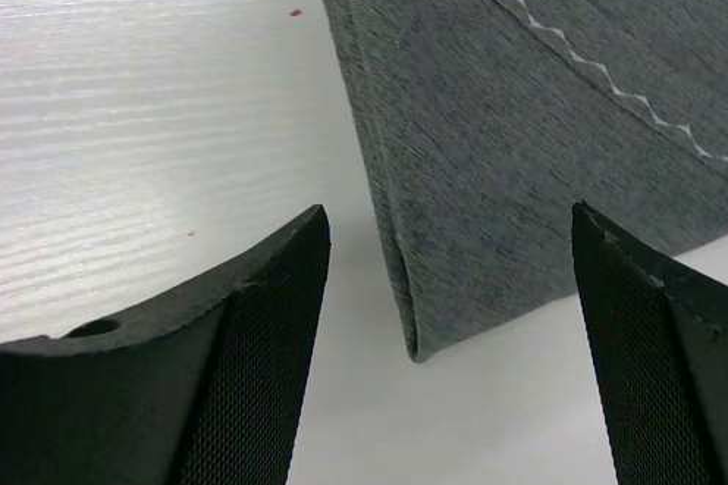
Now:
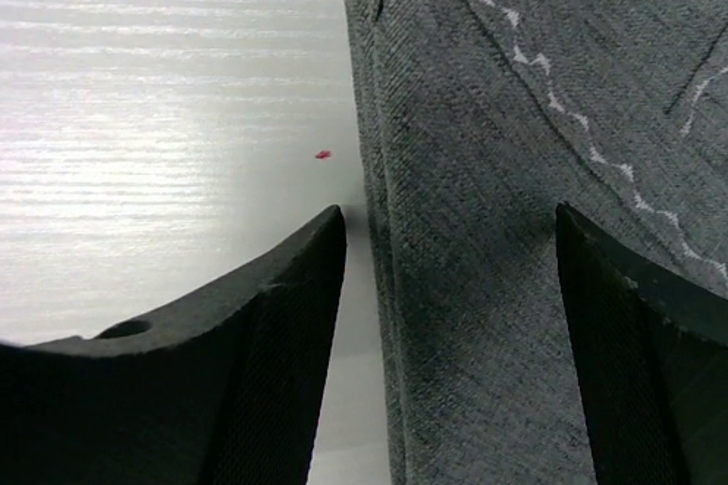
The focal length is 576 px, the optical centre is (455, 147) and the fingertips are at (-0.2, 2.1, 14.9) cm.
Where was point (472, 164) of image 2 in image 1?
out of view
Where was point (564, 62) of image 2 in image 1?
out of view
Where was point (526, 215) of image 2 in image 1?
[452, 30]
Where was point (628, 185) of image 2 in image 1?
[522, 9]
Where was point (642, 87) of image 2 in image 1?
out of view
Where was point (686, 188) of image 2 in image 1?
[564, 10]
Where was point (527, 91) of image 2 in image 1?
out of view
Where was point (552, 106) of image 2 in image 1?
out of view
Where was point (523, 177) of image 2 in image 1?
[444, 0]
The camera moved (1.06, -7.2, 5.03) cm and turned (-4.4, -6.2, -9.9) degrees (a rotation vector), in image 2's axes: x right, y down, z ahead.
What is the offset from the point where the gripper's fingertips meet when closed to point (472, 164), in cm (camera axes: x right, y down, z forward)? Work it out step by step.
Same point in image 1: out of view, so can't triangulate
Estimated depth ≈ 13.2 cm
Right of the camera = (x − centre x) × depth / focal length = (472 − 455) × 13.2 / 576 = 0.4 cm
Down from the camera = (y − centre y) × depth / focal length = (164 − 147) × 13.2 / 576 = 0.4 cm
From the fingertips = (right, down, depth) − fingertips = (0.4, 0.4, 13.2) − (-0.2, 2.1, 14.9) = (0.6, -1.7, -1.7) cm
Between the fingers? no
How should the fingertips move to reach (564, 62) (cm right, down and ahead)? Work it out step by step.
Same point in image 1: out of view, so can't triangulate
Estimated depth ≈ 14.4 cm
Right of the camera = (x − centre x) × depth / focal length = (564 − 455) × 14.4 / 576 = 2.7 cm
Down from the camera = (y − centre y) × depth / focal length = (62 − 147) × 14.4 / 576 = -2.1 cm
From the fingertips = (right, down, depth) − fingertips = (2.7, -2.1, 14.4) − (-0.2, 2.1, 14.9) = (2.9, -4.2, -0.5) cm
Between the fingers? no
